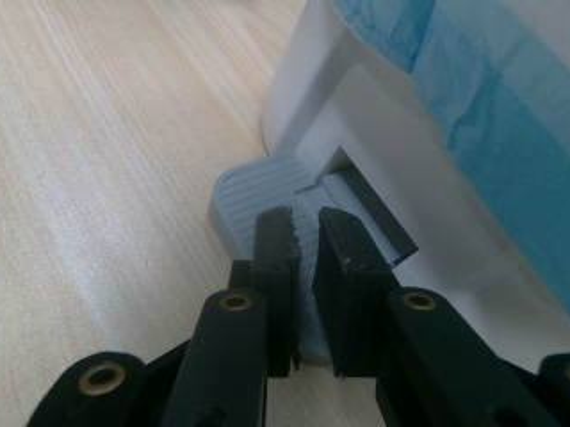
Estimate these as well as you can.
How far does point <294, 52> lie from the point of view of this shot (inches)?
Roughly 5.1 in
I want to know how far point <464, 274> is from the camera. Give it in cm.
Roughly 8.6 cm
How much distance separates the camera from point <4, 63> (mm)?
Roughly 127 mm
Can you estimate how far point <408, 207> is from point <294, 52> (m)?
Roughly 0.065 m
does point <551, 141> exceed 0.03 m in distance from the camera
Yes
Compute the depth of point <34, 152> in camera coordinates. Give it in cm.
Roughly 11.5 cm
